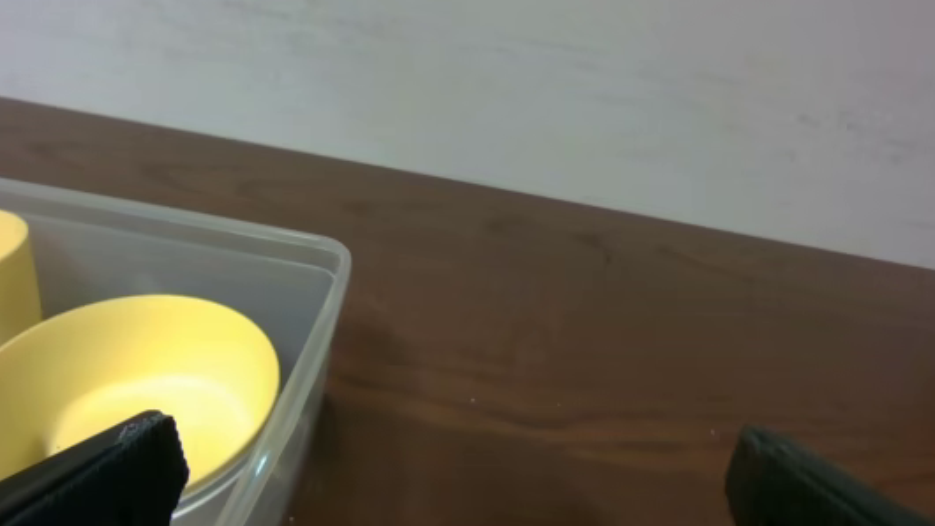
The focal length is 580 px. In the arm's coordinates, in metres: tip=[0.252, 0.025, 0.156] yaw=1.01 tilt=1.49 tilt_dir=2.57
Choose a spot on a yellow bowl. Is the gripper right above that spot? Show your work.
Yellow bowl: at (166, 353)
Going straight down, the gripper lands: below the image
Error right in the image ~ -0.129 m
Error up in the image ~ 0.157 m
Image right, in the arm's axes = (cos(yaw), sin(yaw)) = (cos(1.01), sin(1.01)) = (0.532, 0.847)
Image up, in the arm's axes = (-sin(yaw), cos(yaw)) = (-0.847, 0.532)
Move = error right * image right + error up * image up = -0.129 * (0.532, 0.847) + 0.157 * (-0.847, 0.532) = (-0.202, -0.026) m
Goal = tip + move = (0.252, 0.025) + (-0.202, -0.026) = (0.050, -0.001) m
Distance to move = sqrt((-0.202)**2 + (-0.026)**2) = 0.204 m
Lined up (within 0.02 m)? 0.204 >= 0.02, so no
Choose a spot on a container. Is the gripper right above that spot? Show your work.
Container: at (117, 247)
Going straight down, the gripper lands: below the image
Error right in the image ~ -0.161 m
Error up in the image ~ 0.186 m
Image right, in the arm's axes = (cos(yaw), sin(yaw)) = (cos(1.01), sin(1.01)) = (0.532, 0.847)
Image up, in the arm's axes = (-sin(yaw), cos(yaw)) = (-0.847, 0.532)
Move = error right * image right + error up * image up = -0.161 * (0.532, 0.847) + 0.186 * (-0.847, 0.532) = (-0.243, -0.037) m
Goal = tip + move = (0.252, 0.025) + (-0.243, -0.037) = (0.009, -0.012) m
Distance to move = sqrt((-0.243)**2 + (-0.037)**2) = 0.246 m
Lined up (within 0.02 m)? 0.246 >= 0.02, so no
